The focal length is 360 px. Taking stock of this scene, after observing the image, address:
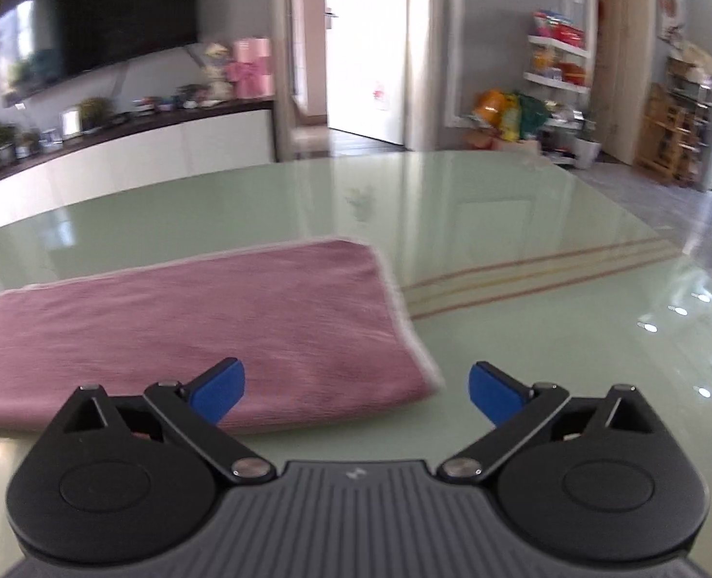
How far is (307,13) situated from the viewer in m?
2.131

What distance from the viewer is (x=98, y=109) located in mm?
1352

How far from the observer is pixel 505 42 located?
68.13 inches

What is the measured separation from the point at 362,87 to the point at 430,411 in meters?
2.614

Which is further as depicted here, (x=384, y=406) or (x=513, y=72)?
(x=513, y=72)

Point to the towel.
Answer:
(185,327)

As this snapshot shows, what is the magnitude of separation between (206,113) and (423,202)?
4.485ft

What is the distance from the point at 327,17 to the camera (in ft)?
7.186

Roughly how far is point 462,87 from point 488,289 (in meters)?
2.085

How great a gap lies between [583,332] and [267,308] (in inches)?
9.02

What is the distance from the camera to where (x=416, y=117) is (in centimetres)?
202.9

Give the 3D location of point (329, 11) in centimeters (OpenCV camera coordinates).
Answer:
(-20.8, -212.9, 216.2)

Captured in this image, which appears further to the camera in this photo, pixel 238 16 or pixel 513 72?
pixel 513 72

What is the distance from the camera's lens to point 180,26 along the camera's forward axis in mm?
1200

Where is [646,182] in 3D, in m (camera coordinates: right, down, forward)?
(2.327, -0.848, 2.091)

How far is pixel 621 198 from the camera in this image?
70.54 inches

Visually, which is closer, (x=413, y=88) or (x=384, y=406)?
(x=384, y=406)

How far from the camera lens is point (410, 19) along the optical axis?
1738 millimetres
